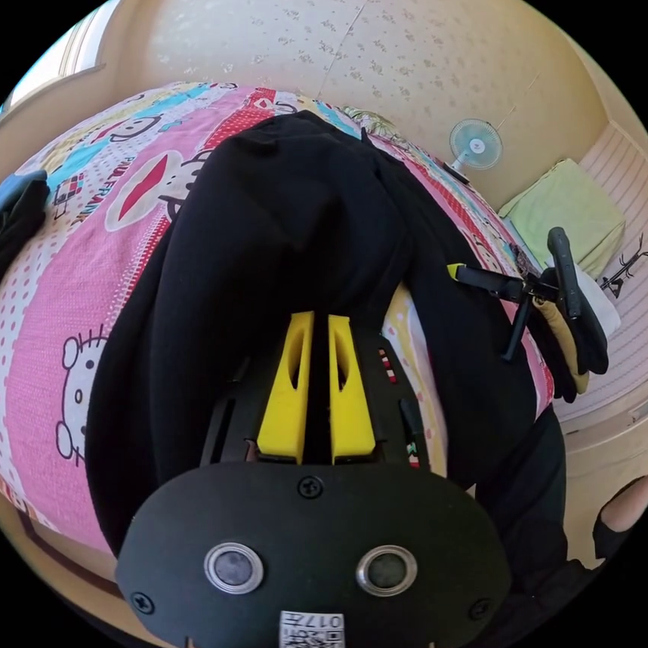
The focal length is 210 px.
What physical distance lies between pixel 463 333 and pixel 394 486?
9.40 inches

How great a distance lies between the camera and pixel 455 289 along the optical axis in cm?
25.0

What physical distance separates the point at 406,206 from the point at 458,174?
173.0cm

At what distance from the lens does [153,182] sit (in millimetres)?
213

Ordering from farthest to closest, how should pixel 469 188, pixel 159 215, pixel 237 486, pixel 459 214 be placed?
1. pixel 469 188
2. pixel 459 214
3. pixel 159 215
4. pixel 237 486

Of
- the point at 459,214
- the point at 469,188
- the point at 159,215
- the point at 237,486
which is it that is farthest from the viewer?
the point at 469,188

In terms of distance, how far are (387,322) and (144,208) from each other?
32.7cm

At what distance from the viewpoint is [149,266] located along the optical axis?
145 mm

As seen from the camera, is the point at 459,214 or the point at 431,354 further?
the point at 459,214

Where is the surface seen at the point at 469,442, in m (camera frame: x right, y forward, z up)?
(0.153, 0.173, -0.125)

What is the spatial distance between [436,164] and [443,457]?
6.287 feet

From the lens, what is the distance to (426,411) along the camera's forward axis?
190 millimetres

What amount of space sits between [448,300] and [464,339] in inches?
2.11

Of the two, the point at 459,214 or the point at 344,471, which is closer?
the point at 344,471

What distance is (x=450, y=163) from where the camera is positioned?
1.434m

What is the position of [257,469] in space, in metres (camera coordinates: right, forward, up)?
(-0.018, 0.050, -0.041)

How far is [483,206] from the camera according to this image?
1130 millimetres

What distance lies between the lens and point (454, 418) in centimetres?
18.9

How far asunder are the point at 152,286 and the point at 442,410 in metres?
0.302

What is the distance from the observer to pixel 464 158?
118.6 cm

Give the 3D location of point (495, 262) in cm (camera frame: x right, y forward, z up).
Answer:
(59.0, 57.7, 21.0)

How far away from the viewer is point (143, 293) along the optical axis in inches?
5.34

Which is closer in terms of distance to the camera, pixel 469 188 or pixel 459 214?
pixel 459 214
